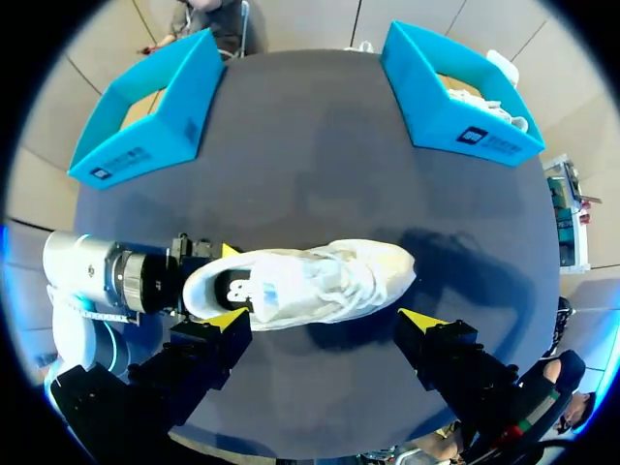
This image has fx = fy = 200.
the shoe @ (345, 280) span across:
3 inches.
larger camera distance the box @ (444, 123) or the white tongue:
The box.
the white tongue measured length:
4 inches.
the shoe @ (345, 280) depth value:
8 inches.
